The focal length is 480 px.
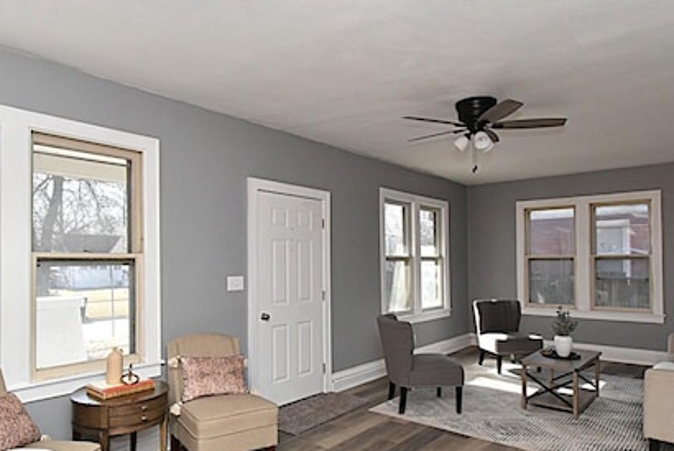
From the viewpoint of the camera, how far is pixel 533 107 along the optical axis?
157 inches

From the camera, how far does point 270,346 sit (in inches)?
174

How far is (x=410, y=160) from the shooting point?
5.99 meters

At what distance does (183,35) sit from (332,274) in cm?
299

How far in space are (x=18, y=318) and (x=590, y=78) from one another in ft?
13.2

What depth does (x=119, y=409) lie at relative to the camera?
105 inches

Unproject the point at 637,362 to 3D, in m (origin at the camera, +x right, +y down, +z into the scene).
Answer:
(3.94, 1.82, 6.24)

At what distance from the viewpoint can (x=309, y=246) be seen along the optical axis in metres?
4.90

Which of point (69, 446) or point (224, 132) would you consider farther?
point (224, 132)

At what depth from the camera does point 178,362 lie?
3.28m

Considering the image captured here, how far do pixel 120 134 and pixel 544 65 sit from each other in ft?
9.48

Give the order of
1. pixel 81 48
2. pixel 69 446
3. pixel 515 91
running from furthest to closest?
pixel 515 91, pixel 81 48, pixel 69 446

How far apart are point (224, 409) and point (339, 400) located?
1.90 meters

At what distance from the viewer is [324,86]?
3.53 m

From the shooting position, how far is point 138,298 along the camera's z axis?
3.45 m

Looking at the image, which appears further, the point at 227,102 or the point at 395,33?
the point at 227,102

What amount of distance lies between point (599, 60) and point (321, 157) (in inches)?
108

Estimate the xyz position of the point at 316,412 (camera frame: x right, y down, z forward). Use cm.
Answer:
(-19, 173, 431)

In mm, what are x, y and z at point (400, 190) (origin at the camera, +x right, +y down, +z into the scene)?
(823, -443, 6301)

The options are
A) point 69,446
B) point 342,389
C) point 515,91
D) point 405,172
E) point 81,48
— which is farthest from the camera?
point 405,172

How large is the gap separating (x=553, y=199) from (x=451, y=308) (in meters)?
2.17

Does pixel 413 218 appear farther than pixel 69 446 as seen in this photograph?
Yes

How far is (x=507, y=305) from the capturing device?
6.45 m
